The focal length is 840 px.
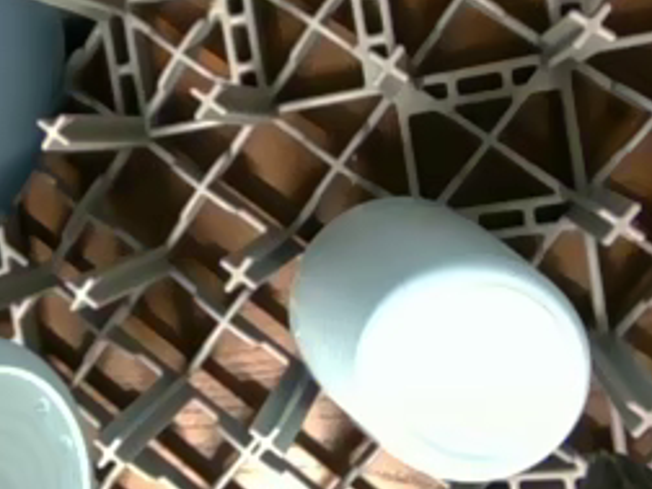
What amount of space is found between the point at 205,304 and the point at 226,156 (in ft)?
0.199

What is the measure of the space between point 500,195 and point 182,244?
0.125 m

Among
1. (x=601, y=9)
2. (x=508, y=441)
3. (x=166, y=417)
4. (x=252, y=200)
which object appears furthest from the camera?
(x=252, y=200)

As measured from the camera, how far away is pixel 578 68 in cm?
31.3

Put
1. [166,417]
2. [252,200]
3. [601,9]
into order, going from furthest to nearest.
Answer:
[252,200] → [166,417] → [601,9]

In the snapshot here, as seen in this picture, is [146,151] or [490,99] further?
[146,151]

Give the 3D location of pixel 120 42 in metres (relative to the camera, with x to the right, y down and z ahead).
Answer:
(-0.084, -0.083, 0.335)

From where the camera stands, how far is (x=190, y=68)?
1.087 feet

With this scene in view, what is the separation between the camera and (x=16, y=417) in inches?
9.32

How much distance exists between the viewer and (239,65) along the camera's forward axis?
1.073 ft

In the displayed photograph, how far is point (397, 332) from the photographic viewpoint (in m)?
0.217

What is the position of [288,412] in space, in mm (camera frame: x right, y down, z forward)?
(-14, 59, 303)

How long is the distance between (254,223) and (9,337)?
4.94 inches

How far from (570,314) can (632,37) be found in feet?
0.425

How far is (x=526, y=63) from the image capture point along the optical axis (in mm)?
313

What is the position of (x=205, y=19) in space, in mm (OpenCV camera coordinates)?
(-47, -88, 325)

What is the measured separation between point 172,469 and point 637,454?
0.586 ft

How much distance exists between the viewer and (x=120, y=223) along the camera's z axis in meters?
0.349

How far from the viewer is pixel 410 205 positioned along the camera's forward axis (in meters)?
0.291

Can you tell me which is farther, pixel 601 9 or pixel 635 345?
pixel 635 345

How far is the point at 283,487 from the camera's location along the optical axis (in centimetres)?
35.8

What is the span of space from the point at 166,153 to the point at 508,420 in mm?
176

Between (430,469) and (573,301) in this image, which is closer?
(430,469)
